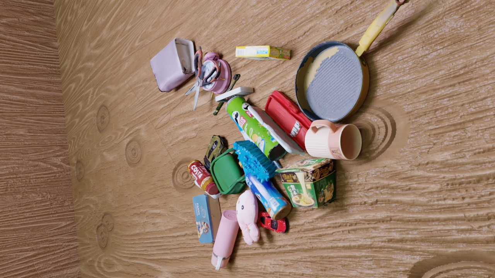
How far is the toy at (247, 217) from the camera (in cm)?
108.1
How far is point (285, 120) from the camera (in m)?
0.899
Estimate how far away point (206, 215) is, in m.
1.228
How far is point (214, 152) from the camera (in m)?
1.218
